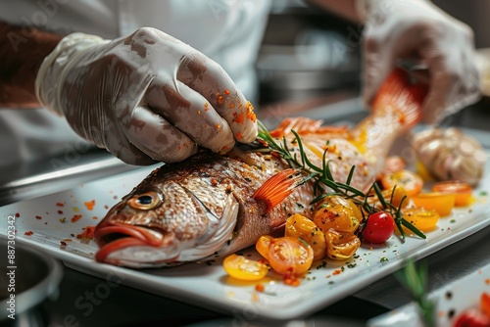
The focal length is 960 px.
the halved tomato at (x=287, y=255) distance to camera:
0.64 m
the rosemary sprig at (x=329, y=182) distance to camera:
0.72 m
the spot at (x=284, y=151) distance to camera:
0.73 m
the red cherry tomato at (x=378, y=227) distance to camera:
0.70 m
